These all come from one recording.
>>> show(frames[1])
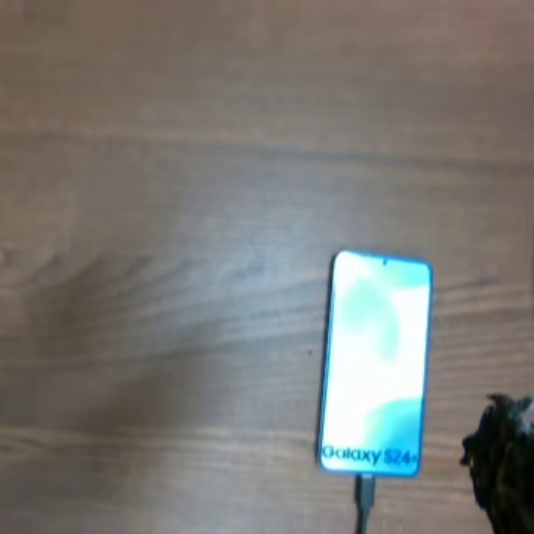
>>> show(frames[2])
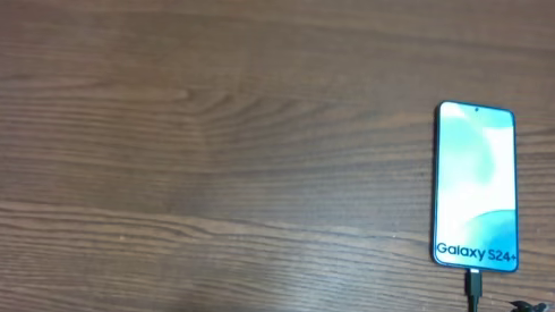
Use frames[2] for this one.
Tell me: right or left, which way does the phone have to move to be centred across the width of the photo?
left
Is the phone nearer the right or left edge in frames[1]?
right
